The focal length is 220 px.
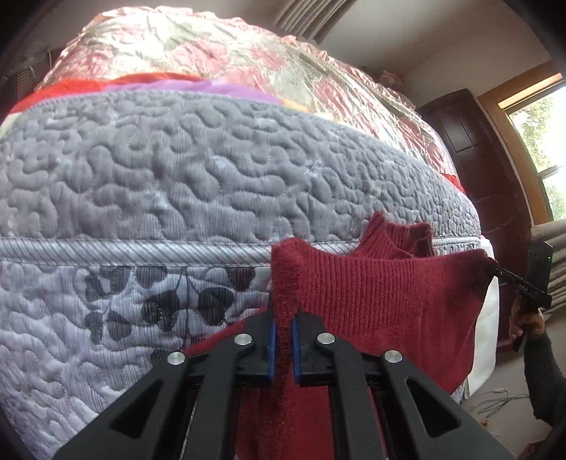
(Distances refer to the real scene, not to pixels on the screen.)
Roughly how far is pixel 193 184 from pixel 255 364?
0.410 feet

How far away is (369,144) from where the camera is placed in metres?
0.24

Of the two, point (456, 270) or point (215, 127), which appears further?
point (456, 270)

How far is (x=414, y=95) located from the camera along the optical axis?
1.27 meters

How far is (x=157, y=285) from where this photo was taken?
0.12 metres

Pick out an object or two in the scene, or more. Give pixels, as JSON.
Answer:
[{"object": "small dark red knitted sweater", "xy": [382, 294]}]

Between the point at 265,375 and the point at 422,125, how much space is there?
1362 mm

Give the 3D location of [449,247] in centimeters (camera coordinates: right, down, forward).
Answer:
(31.1, 1.3, 31.7)

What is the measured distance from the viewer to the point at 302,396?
0.420ft

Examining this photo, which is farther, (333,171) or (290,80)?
(290,80)

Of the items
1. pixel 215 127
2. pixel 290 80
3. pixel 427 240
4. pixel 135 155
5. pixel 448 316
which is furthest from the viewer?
pixel 290 80

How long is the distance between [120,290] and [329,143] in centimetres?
22.4

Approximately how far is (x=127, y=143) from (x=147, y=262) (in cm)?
8.8

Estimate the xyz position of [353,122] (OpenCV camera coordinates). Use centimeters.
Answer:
(26.9, -44.7, 70.3)

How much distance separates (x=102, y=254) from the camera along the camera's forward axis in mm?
102

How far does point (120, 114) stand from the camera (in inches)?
4.60

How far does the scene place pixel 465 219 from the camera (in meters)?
0.37

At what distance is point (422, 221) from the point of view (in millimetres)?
266
